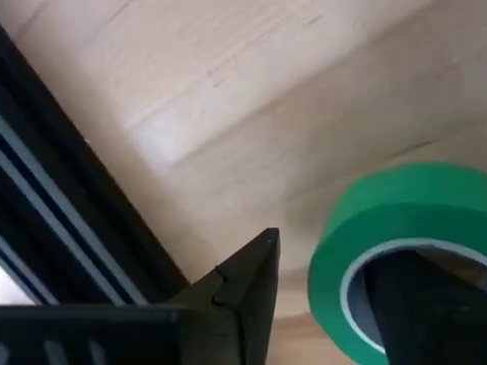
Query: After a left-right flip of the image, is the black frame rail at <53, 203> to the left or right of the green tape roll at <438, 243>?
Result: right
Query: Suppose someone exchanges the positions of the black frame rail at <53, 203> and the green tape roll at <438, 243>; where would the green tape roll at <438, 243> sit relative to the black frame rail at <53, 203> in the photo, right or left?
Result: left
